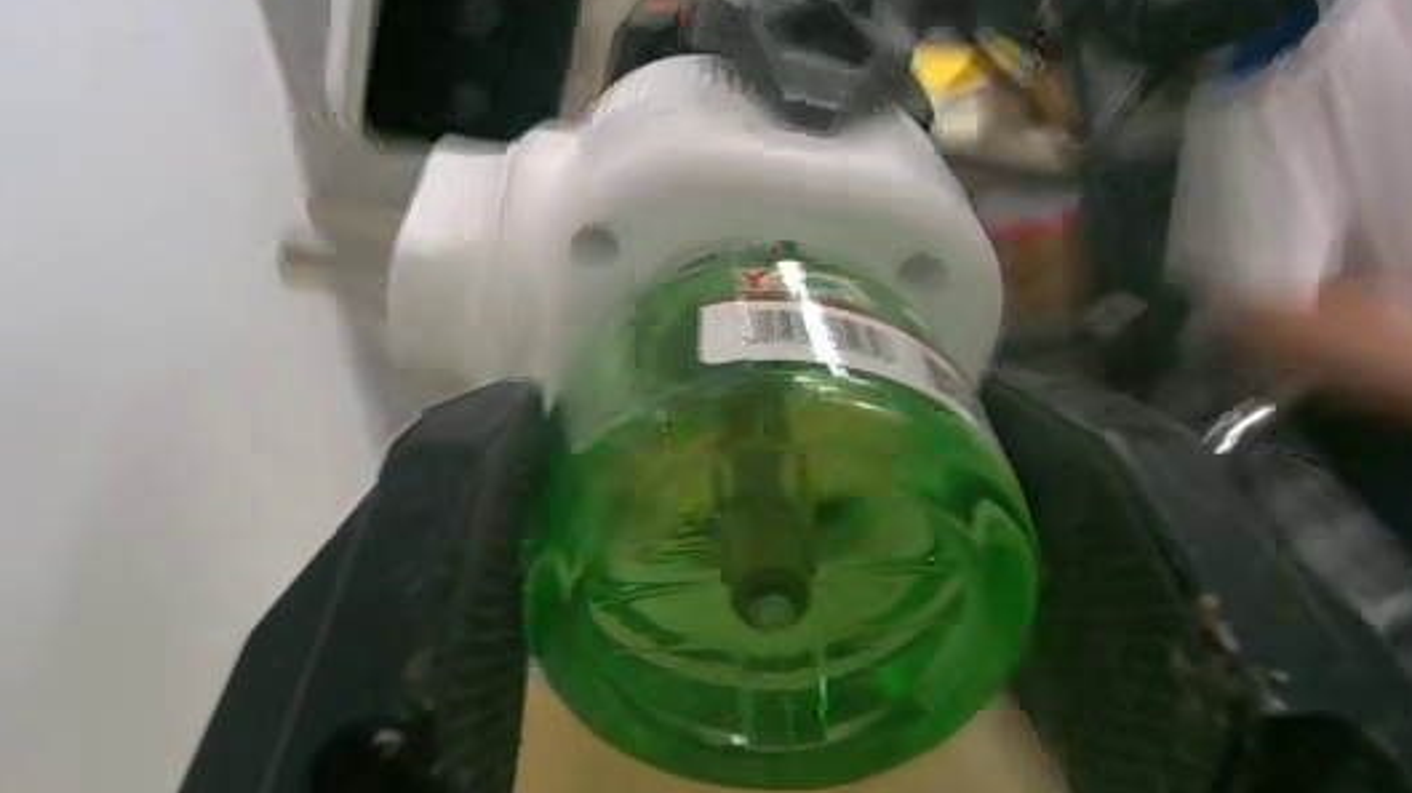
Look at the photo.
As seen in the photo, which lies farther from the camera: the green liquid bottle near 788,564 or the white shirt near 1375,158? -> the white shirt
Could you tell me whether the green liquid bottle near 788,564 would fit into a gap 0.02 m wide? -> No
